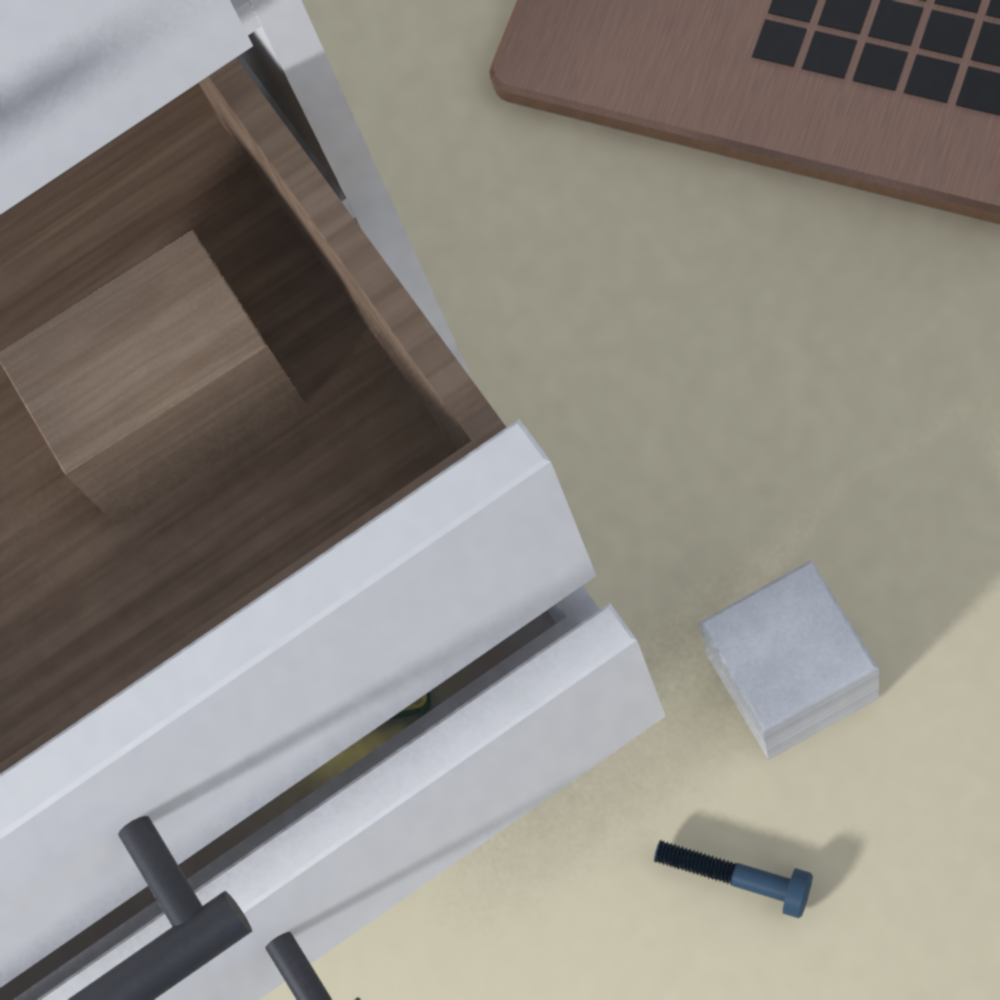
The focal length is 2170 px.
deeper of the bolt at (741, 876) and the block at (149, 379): the bolt
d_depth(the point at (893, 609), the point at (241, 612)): 10.9 in
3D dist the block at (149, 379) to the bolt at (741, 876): 11.1 in
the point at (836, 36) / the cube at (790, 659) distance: 9.6 in
